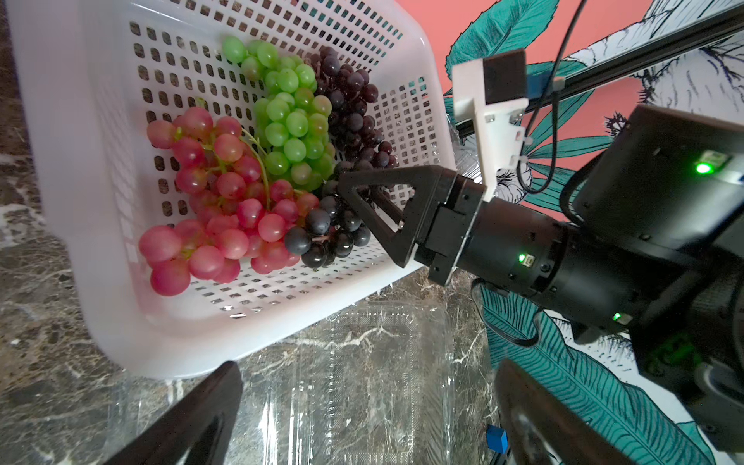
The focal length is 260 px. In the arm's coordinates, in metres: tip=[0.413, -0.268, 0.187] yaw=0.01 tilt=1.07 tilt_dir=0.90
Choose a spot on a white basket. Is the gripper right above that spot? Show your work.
White basket: at (72, 161)
Going straight down, the gripper lands at: (204, 338)
Offset right in the image ≈ -0.085 m
Offset up in the image ≈ 0.067 m
Image right, in the arm's axes = (cos(yaw), sin(yaw)) = (cos(0.01), sin(0.01)) = (1.000, 0.010)
Image up, in the arm's axes = (-sin(yaw), cos(yaw)) = (-0.010, 1.000)
Move = offset right × image right + offset up × image up = -0.085 × (1.000, 0.010) + 0.067 × (-0.010, 1.000) = (-0.086, 0.066) m
Goal = tip + move = (0.413, -0.268) + (-0.086, 0.066) = (0.327, -0.202) m
Distance to move = √((-0.086)² + 0.066²) = 0.108 m
Lined up (within 0.02 m)? 0.108 ≥ 0.02, so no
